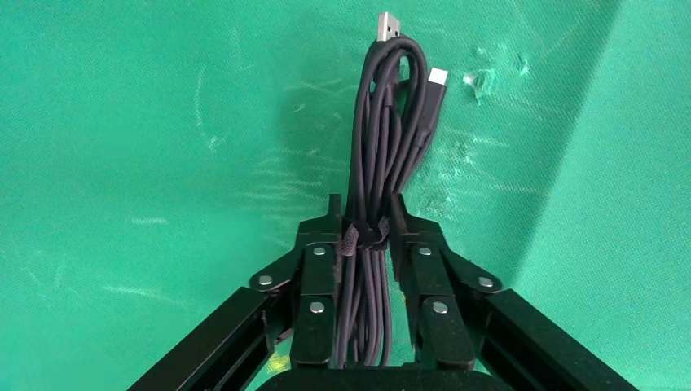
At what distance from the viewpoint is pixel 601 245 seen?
0.178 m

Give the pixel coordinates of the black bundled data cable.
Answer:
[386,162]

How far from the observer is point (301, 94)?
171 millimetres

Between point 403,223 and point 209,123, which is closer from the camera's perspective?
point 403,223

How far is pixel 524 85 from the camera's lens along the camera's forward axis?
0.167 metres

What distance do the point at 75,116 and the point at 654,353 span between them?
0.325m

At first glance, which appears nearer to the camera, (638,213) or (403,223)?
(403,223)

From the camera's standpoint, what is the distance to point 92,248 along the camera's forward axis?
0.618ft

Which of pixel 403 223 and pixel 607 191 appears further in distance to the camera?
pixel 607 191

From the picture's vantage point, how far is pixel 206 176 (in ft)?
0.589

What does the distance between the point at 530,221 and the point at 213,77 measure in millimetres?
172

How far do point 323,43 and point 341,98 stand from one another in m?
0.027

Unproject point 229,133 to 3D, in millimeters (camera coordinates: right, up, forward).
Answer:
(-58, 33, 176)

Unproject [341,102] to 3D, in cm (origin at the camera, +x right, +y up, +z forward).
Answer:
(-0.2, 4.7, 17.1)

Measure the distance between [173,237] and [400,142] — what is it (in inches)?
5.00

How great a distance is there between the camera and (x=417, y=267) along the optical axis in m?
0.110

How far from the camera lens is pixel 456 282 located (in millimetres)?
109

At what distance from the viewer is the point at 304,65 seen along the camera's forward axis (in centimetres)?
16.9
